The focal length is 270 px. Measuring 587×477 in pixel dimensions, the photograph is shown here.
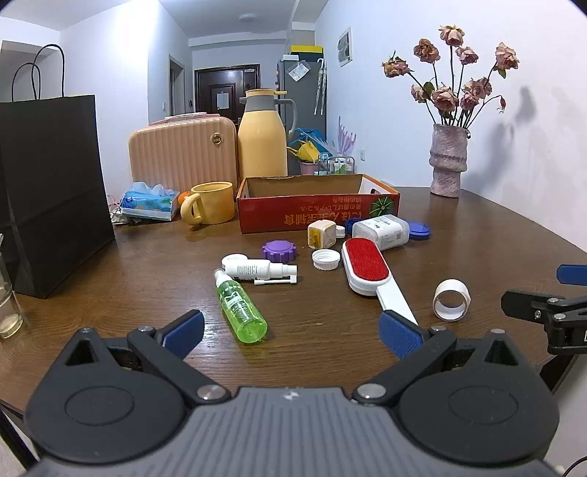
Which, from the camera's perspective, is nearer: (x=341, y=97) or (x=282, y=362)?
(x=282, y=362)

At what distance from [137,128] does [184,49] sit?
85.62 inches

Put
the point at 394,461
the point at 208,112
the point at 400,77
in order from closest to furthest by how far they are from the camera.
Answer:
the point at 394,461 < the point at 400,77 < the point at 208,112

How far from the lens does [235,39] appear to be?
142.02 inches

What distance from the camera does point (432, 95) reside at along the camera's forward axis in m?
0.584

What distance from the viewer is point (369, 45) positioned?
158.7cm

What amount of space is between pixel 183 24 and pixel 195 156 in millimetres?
3974

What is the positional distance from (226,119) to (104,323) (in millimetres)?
571

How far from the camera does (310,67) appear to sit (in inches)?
108.64

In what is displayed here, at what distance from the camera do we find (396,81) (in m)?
1.381

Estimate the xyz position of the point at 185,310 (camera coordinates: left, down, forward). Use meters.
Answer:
(0.131, 0.080, 0.311)

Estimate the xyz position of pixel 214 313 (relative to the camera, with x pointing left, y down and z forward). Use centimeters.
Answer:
(9.2, 8.0, 30.7)

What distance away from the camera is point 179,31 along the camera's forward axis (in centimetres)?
291.7

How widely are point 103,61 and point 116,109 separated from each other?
25.91 inches

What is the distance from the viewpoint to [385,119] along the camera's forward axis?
5.318ft

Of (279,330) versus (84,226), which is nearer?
(279,330)

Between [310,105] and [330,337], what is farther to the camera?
[310,105]

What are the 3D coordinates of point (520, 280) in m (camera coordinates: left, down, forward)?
(-0.376, 0.058, 0.333)

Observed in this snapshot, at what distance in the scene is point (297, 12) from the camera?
263.5 cm

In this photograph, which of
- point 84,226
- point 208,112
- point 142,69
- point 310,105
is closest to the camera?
point 84,226

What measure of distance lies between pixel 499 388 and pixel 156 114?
336.1 centimetres

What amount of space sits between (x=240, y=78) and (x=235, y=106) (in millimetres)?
532

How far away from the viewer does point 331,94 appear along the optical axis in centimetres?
271.2
